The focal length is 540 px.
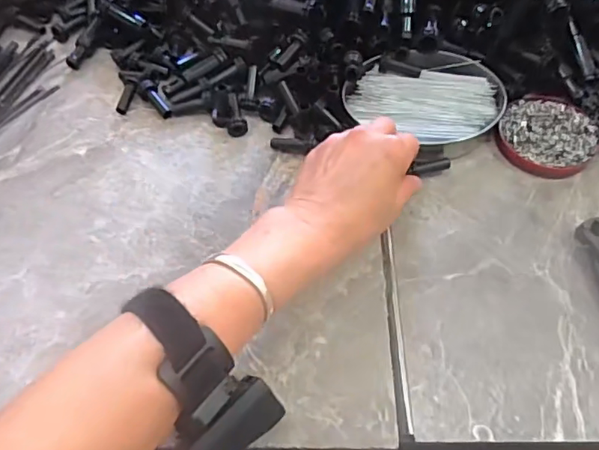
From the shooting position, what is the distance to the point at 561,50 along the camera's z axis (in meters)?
0.47

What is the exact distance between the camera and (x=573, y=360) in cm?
36.3

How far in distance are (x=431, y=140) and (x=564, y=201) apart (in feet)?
0.38

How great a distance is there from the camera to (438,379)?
357mm

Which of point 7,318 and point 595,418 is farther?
point 7,318

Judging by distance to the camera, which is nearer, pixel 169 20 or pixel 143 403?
pixel 143 403

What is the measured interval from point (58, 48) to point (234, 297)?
0.38m

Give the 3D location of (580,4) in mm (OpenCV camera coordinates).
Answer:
(245, -192, 469)

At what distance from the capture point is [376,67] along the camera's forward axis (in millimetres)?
485

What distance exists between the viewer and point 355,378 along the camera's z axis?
1.183ft

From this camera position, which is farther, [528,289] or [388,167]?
[528,289]

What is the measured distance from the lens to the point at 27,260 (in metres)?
0.41

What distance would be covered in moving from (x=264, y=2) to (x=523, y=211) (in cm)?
29.5

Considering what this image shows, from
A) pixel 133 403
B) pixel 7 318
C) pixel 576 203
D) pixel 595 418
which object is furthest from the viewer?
pixel 576 203

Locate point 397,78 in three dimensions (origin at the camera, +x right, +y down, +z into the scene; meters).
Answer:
(0.089, -0.132, 0.486)

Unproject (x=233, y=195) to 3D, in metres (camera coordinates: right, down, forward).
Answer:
(-0.054, -0.024, 0.440)

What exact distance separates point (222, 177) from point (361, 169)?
144 millimetres

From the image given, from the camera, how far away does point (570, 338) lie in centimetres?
37.2

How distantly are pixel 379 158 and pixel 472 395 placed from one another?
0.545 ft

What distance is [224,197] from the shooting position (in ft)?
1.44

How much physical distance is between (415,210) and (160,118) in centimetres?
23.9

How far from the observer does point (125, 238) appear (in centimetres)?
41.7

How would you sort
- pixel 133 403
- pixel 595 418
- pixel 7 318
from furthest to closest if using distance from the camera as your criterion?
pixel 7 318
pixel 595 418
pixel 133 403
